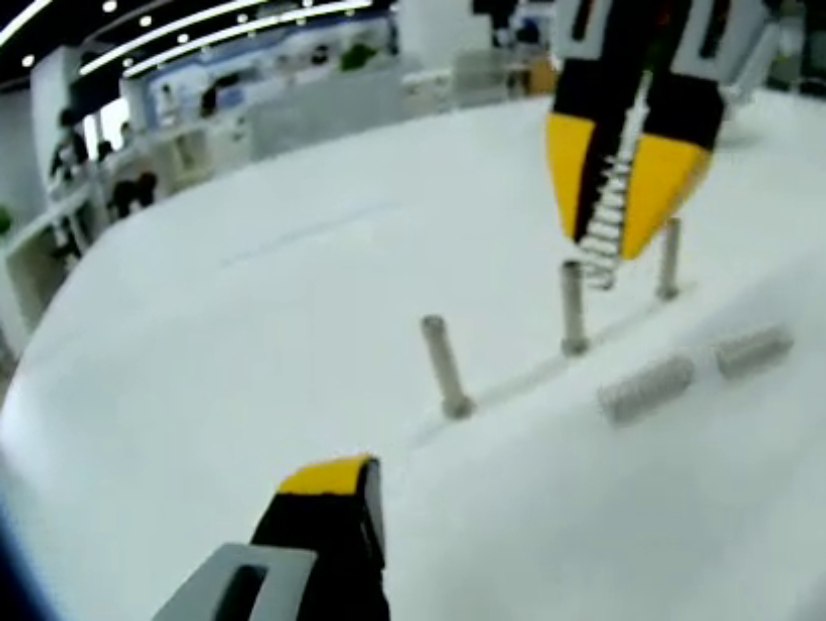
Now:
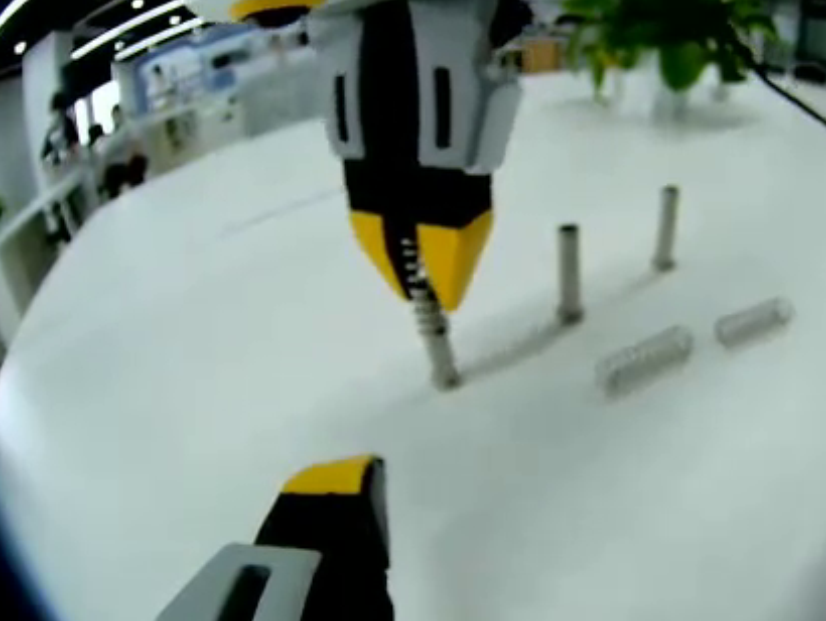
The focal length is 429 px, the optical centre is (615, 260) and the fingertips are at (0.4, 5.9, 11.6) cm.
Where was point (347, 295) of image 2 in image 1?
[359, 324]
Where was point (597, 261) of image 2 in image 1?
[600, 293]
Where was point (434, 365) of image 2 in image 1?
[443, 393]
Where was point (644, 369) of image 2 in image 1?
[647, 398]
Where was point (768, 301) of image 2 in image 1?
[769, 329]
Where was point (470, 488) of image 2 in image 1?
[479, 512]
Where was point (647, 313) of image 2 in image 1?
[651, 343]
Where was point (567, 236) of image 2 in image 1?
[570, 272]
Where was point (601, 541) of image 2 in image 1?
[605, 564]
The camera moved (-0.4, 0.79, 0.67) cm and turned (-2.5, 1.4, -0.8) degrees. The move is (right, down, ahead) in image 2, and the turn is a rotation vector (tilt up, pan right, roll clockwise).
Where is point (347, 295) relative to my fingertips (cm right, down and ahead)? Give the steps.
Match in image 1: (359, 324)
Lens distortion: too large to triangulate
Estimated depth ≈ 25.1 cm
Right of the camera ≈ -18.3 cm
Down from the camera ≈ 2.4 cm
Offset = (right, down, depth) - fingertips = (-18.3, 2.4, 25.1) - (0.4, 5.9, 11.6) = (-18.7, -3.5, 13.5) cm
Between the fingers? no
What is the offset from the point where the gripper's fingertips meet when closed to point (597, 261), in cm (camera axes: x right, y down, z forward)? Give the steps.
Match in image 1: (600, 293)
Lens distortion: too large to triangulate
Estimated depth ≈ 30.3 cm
Right of the camera = (x - centre x) * depth / focal length = (597 - 615) * 30.3 / 429 = -1.3 cm
Down from the camera = (y - centre y) * depth / focal length = (261 - 260) * 30.3 / 429 = 0.1 cm
Offset = (right, down, depth) - fingertips = (-1.3, 0.1, 30.3) - (0.4, 5.9, 11.6) = (-1.7, -5.8, 18.7) cm
Between the fingers? no
